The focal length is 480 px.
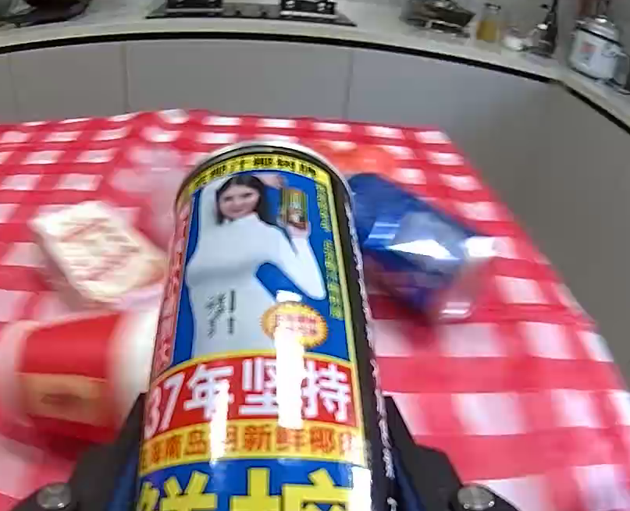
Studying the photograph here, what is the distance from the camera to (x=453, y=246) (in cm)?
26.8

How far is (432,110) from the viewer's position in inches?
67.17

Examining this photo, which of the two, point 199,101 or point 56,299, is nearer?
point 56,299

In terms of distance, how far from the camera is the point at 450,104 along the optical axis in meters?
1.699

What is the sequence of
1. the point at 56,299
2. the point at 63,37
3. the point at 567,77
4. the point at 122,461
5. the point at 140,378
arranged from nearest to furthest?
the point at 122,461
the point at 140,378
the point at 56,299
the point at 63,37
the point at 567,77

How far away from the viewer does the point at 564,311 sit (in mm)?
329

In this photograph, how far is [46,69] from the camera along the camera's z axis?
4.563 ft

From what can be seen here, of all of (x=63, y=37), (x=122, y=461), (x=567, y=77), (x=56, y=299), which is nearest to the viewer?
(x=122, y=461)

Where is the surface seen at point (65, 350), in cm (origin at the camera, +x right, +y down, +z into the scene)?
(-10.2, 3.9, 17.4)

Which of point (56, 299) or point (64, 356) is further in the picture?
point (56, 299)

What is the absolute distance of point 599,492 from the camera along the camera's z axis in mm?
205

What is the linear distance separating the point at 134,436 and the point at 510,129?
196.7 centimetres

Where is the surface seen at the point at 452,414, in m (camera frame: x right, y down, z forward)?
(0.076, 0.085, 0.243)

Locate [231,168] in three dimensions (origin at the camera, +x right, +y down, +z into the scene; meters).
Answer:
(-0.021, -0.022, 0.120)

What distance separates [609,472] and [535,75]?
71.34 inches

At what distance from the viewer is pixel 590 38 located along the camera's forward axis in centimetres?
165.5

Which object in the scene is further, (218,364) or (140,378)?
(140,378)

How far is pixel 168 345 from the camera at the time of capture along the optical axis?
0.094 m

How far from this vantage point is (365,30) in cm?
152.5

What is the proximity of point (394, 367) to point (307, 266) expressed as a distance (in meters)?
0.183

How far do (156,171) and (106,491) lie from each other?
0.881 ft

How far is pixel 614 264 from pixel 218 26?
155.9 centimetres

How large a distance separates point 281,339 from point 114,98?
5.519 ft
